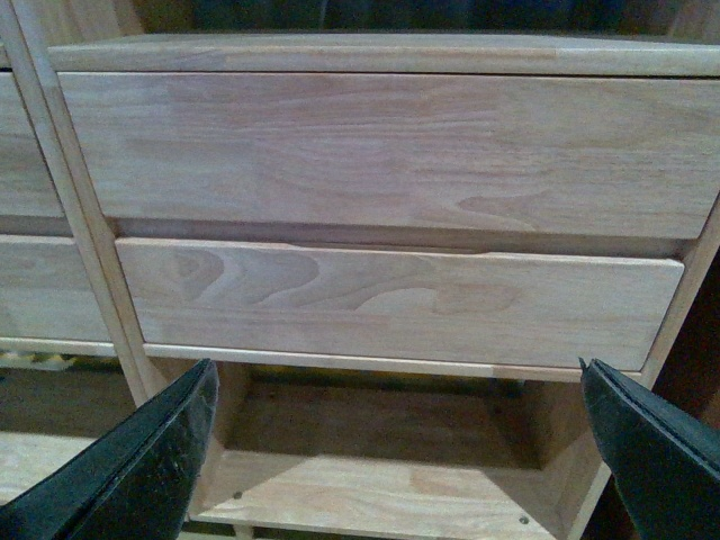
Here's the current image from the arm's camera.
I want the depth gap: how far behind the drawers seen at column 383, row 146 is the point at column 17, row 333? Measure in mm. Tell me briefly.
Looks like 179 millimetres.
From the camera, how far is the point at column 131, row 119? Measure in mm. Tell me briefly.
I'd estimate 385 millimetres.
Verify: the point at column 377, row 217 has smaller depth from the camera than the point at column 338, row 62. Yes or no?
No.
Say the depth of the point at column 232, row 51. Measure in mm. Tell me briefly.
Its depth is about 347 millimetres.
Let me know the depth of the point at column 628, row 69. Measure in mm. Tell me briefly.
It's about 328 millimetres away.
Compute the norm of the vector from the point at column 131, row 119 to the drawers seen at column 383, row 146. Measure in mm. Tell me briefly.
220 millimetres
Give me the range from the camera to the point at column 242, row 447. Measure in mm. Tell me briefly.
Estimated at 846 millimetres.
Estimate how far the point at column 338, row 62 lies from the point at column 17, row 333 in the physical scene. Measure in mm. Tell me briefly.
Somewhere around 516 millimetres.
